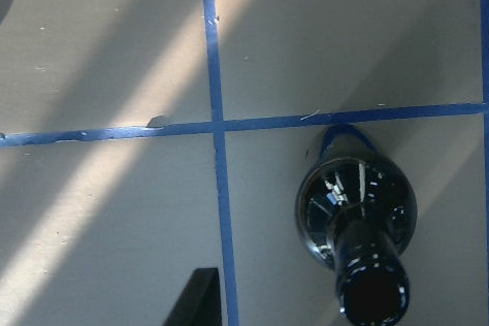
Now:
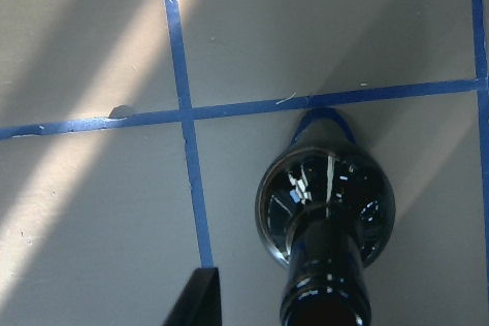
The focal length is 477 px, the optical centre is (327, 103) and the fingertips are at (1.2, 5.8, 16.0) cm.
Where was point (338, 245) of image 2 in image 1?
[378, 235]
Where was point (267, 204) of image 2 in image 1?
[307, 206]
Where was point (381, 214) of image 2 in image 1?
[405, 217]
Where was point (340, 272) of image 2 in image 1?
[383, 252]
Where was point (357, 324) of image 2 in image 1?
[400, 292]
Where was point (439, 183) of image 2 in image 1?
[447, 197]
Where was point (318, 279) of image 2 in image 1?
[365, 258]
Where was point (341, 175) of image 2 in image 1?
[372, 181]
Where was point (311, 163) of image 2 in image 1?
[344, 170]
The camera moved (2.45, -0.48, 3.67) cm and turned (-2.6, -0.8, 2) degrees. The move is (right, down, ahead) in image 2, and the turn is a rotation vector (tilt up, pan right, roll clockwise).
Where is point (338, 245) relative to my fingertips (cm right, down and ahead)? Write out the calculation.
Match in image 1: (378, 235)
Lens distortion: small
With the camera's turn undone = (378, 235) rotated by (2.6, 0.8, -2) degrees = (388, 210)
Parallax in x = 388 − 338 = 50 px
Pixels from centre = 388 − 327 = 61 px
Depth = (focal length × move right − pixels from centre × move ahead) / parallax = (477 × 2.45 − 61 × 3.67) / 50 = (1168.65 − 223.87) / 50 = 944.78 / 50 = 18.9 cm
Right of the camera = (x − centre x) × depth / focal length = (338 − 327) × 18.9 / 477 = 0.4 cm
Down from the camera = (y − centre y) × depth / focal length = (245 − 103) × 18.9 / 477 = 5.6 cm
From the fingertips = (right, down, depth) − fingertips = (0.4, 5.6, 18.9) − (1.2, 5.8, 16.0) = (-0.8, -0.2, 2.9) cm
Is that point where the fingertips would close? no
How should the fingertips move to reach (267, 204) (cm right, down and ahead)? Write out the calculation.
Match in image 1: (307, 206)
Lens distortion: small
With the camera's turn undone = (307, 206) rotated by (2.6, 0.8, -2) degrees = (317, 184)
Parallax in x = 317 − 267 = 50 px
Pixels from centre = 317 − 327 = -10 px
Depth = (focal length × move right − pixels from centre × move ahead) / parallax = (477 × 2.45 − (-10) × 3.67) / 50 = (1168.65 − (-36.7)) / 50 = 1205.35 / 50 = 24.1 cm
Right of the camera = (x − centre x) × depth / focal length = (267 − 327) × 24.1 / 477 = -3.0 cm
Down from the camera = (y − centre y) × depth / focal length = (204 − 103) × 24.1 / 477 = 5.1 cm
From the fingertips = (right, down, depth) − fingertips = (-3.0, 5.1, 24.1) − (1.2, 5.8, 16.0) = (-4.2, -0.7, 8.1) cm
Is that point where the fingertips would close? no
